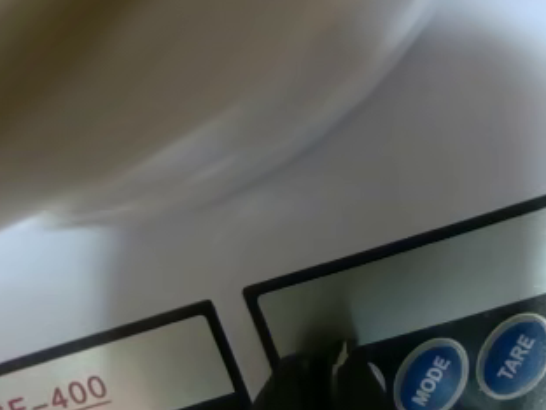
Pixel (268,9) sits 8.8 centimeters from the camera.
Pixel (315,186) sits 9.1 centimeters from the camera.
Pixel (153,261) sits 9.7 centimeters from the camera.
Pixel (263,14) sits 8.9 centimeters from the camera.
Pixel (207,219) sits 9.5 centimeters from the camera.
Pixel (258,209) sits 9.3 centimeters from the camera.
